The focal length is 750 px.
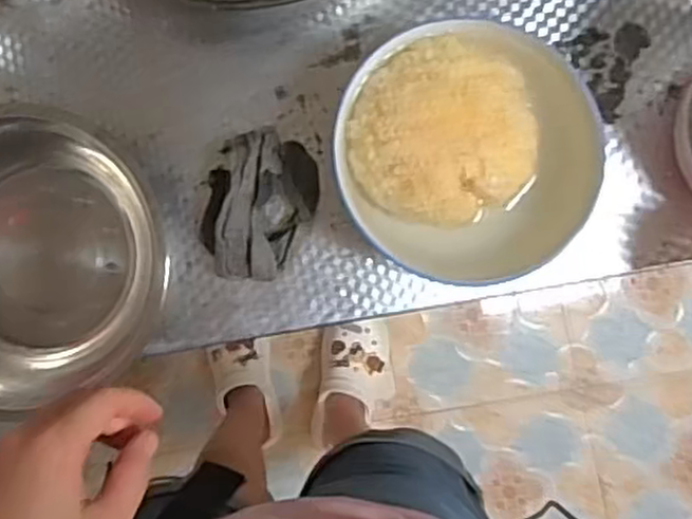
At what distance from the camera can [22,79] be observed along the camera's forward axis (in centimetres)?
58.4

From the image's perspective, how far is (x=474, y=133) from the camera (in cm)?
49.7

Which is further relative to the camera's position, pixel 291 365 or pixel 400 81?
pixel 291 365

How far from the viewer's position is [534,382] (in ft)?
4.550

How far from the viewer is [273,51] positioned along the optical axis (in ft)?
1.923

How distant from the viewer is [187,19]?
0.584 meters

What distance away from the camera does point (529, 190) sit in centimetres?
52.3

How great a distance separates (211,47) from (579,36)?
287 mm

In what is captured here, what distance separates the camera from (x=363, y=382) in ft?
4.188

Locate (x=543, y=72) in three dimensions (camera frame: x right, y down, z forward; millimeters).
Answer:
(128, -125, 504)

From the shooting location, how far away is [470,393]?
1.372 meters

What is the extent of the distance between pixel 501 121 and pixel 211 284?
25.3cm

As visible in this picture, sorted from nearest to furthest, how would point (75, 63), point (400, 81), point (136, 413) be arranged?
point (136, 413) → point (400, 81) → point (75, 63)

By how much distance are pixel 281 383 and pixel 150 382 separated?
0.244 m

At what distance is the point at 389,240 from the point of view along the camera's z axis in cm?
54.5

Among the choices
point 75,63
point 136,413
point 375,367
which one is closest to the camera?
point 136,413

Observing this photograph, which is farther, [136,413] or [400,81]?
[400,81]

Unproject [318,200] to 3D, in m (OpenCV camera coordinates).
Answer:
(-0.024, -0.048, 0.591)

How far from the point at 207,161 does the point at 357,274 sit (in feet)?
0.490

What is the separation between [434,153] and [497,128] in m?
0.044

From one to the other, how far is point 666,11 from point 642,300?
2.806ft

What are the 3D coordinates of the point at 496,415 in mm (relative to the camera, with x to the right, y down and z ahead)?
(253, 266, 1381)
